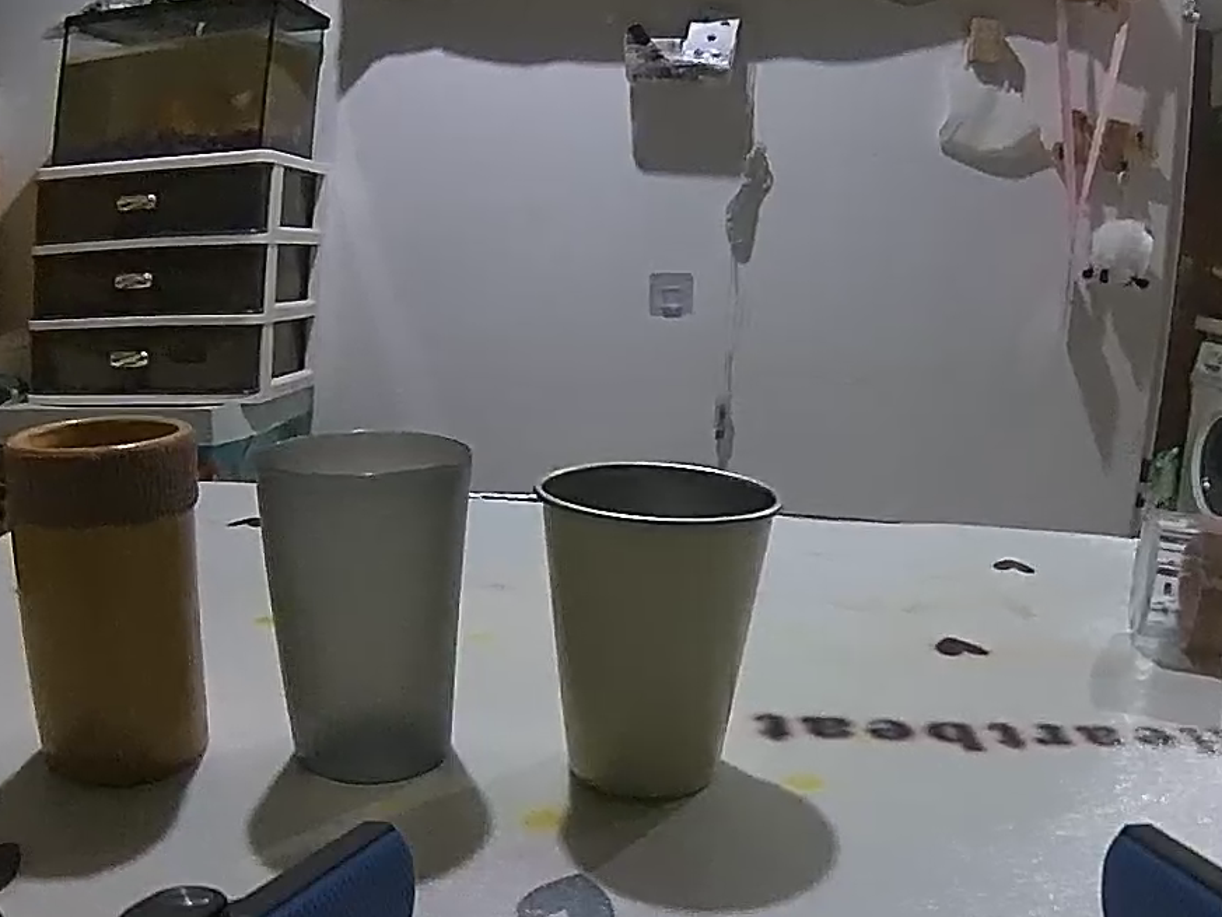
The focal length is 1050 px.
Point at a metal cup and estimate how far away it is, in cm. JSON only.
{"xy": [655, 549], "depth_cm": 32.0}
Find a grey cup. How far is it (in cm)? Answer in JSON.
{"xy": [359, 511], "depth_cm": 31.1}
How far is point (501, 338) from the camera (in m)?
1.289
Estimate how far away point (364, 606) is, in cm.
32.5
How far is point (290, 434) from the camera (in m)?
1.210
